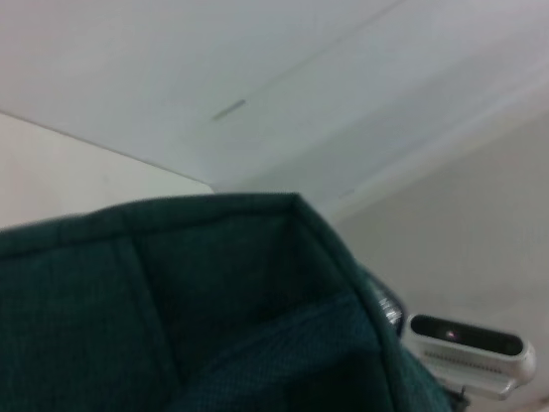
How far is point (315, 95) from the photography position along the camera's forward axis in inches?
30.18

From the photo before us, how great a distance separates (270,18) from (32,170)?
24.8 centimetres

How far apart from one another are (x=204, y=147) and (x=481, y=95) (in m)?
0.566

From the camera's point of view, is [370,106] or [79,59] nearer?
[79,59]

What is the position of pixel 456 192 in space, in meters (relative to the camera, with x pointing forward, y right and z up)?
(1.537, 0.453, 0.035)

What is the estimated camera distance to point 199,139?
74.0 cm

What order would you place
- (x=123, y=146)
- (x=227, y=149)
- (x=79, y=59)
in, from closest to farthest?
(x=79, y=59) < (x=123, y=146) < (x=227, y=149)

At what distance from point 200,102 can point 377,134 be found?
18.31 inches

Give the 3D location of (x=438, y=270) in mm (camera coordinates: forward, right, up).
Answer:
(1562, 416, -165)

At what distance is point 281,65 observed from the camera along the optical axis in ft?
2.116

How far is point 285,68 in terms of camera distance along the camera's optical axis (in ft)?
2.157

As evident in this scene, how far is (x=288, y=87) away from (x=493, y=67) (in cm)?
41.8

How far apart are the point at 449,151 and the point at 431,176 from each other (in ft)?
0.493

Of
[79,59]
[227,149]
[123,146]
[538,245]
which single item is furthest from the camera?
[538,245]

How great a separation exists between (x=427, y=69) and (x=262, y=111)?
0.857 ft

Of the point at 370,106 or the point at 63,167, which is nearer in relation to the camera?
the point at 63,167

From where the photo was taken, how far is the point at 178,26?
1.635 feet

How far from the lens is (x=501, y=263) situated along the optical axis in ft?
5.034

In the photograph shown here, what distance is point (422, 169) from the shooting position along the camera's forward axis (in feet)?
4.802

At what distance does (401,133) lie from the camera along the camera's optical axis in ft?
3.604

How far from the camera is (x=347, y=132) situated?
3.165 feet

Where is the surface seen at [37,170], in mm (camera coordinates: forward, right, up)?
(518, -205, 31)

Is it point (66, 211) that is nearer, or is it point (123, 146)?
point (66, 211)
